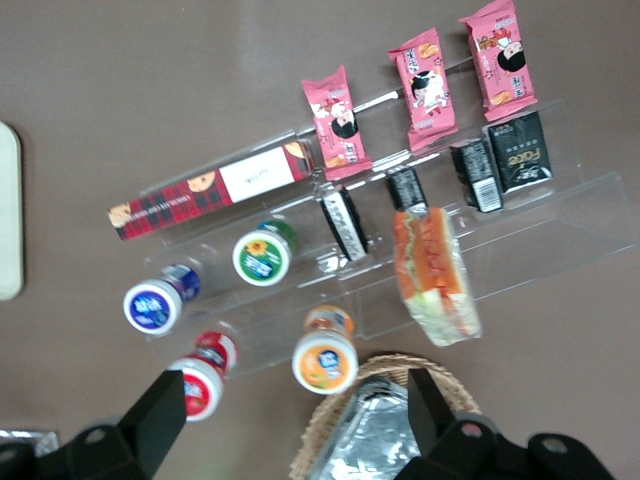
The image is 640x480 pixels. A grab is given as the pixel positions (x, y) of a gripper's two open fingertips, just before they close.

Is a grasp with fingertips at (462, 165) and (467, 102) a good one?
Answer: No

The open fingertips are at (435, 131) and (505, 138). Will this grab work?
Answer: No

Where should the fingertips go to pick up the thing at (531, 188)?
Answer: [[440, 161], [500, 107]]

